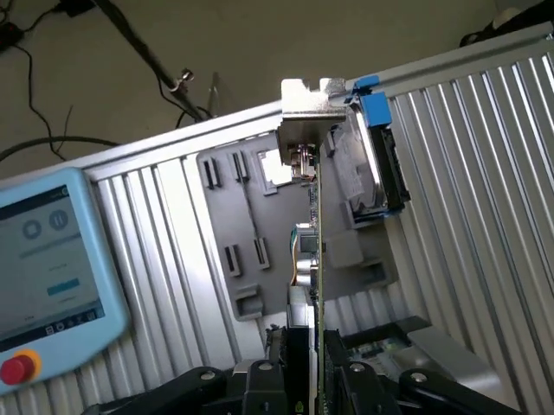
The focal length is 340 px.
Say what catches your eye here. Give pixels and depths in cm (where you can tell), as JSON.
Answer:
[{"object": "gpu", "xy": [317, 258]}, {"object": "silver end bracket", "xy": [307, 98]}, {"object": "teach pendant", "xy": [43, 258], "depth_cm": 40.1}, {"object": "tray", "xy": [225, 224], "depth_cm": 42.4}]

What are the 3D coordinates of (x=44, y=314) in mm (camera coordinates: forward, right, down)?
(396, -273, 121)

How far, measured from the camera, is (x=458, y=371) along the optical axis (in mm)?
264

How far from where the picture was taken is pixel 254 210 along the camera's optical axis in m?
0.426

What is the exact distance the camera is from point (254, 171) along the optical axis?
427 mm

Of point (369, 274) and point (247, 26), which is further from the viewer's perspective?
point (247, 26)

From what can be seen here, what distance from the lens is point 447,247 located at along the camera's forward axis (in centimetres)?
42.4

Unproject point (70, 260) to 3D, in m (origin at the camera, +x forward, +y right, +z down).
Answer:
(0.398, -0.243, 0.058)

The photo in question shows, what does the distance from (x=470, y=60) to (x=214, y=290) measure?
1.463 feet

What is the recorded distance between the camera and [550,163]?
424 mm

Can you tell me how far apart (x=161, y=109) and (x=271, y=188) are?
1.044m

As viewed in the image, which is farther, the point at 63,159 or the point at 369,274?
the point at 63,159

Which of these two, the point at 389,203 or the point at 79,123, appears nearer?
the point at 389,203

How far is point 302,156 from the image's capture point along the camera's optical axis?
0.466 ft

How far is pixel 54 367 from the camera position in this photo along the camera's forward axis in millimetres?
385

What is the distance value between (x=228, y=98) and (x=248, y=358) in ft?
3.543

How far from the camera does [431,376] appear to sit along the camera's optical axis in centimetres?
9.3

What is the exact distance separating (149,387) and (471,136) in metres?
0.514
